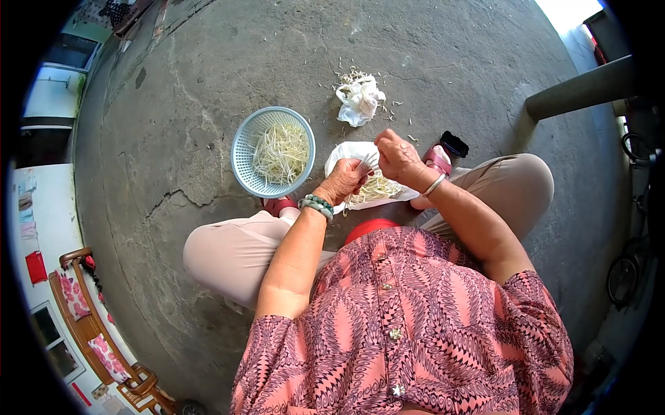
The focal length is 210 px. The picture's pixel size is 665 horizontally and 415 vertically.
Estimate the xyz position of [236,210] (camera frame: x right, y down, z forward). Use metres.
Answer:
(-0.418, 0.029, 0.792)

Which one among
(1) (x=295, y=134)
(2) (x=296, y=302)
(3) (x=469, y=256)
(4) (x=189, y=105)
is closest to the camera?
(2) (x=296, y=302)

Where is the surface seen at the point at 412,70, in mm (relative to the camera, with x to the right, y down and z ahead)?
(274, -495, 650)

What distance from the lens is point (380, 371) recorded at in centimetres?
15.4

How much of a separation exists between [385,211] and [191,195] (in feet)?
2.781

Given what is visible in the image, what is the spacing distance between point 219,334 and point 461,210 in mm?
1350

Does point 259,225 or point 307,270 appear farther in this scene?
point 259,225

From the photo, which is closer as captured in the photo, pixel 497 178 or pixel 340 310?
pixel 340 310

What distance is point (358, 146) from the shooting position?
1.999 feet

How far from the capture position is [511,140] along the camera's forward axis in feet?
2.130

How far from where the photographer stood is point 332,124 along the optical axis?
693 mm

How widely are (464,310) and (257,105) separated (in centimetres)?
86.2

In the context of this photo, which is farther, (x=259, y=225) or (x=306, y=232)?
(x=259, y=225)

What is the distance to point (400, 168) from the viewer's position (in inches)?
14.73

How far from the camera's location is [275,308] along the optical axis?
273 millimetres

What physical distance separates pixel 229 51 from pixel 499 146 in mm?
1276

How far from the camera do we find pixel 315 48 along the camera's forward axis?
675 mm

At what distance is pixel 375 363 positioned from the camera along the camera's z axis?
162 millimetres

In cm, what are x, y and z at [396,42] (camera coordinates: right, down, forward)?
(22.7, -63.6, 64.3)

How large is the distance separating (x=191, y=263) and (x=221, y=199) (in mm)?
541

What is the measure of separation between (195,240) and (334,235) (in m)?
0.487

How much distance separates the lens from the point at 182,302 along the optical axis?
925mm

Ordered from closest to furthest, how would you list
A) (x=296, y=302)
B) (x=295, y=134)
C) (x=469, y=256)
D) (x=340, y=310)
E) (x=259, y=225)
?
1. (x=340, y=310)
2. (x=296, y=302)
3. (x=469, y=256)
4. (x=259, y=225)
5. (x=295, y=134)
